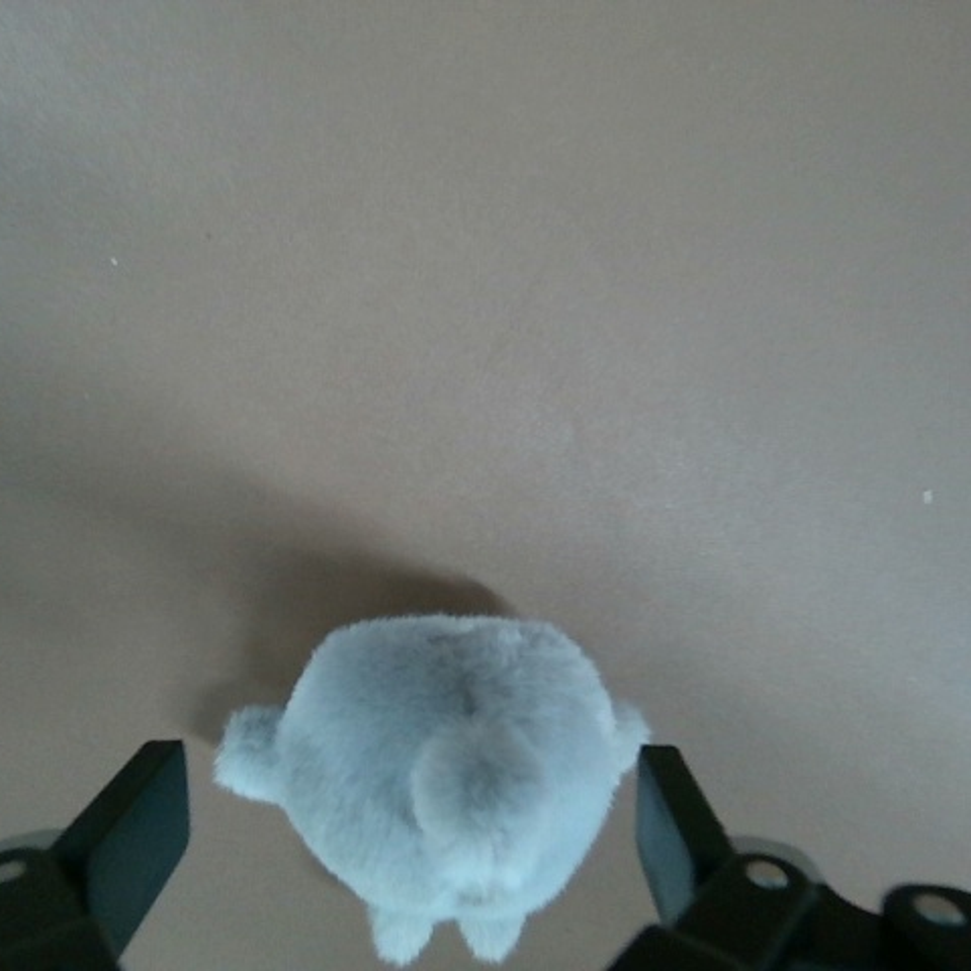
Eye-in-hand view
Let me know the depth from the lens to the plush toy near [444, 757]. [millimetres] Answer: Around 151mm.
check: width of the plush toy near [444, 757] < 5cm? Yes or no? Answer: no
